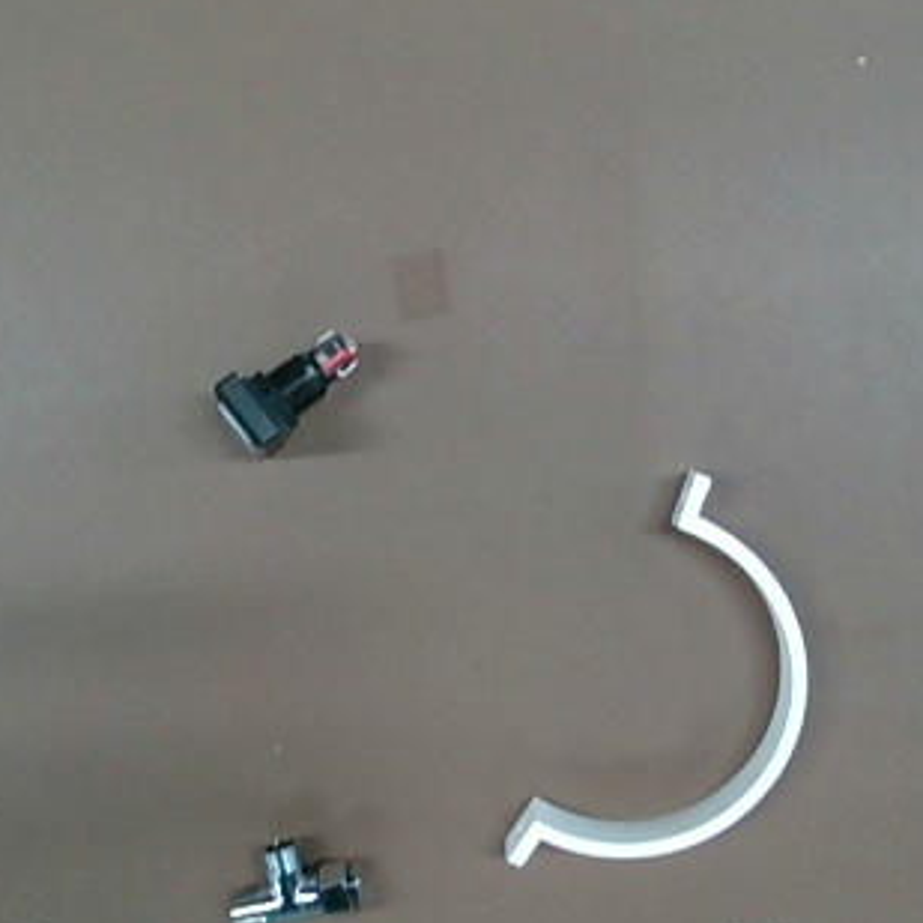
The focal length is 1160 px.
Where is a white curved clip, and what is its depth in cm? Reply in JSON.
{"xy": [548, 822], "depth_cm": 52.5}
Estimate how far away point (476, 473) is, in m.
0.53
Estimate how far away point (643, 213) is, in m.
0.52
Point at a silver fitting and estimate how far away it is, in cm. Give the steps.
Pixel: (300, 891)
Edges: (284, 839), (299, 919)
Apparent span = √((299 - 284)² + (919 - 839)²) = 81 px
True span ≈ 3.7 cm
Distance = focal length × true span / apparent span = 1160 × 3.7 / 81 = 53.0 cm
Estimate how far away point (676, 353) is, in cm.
52.0
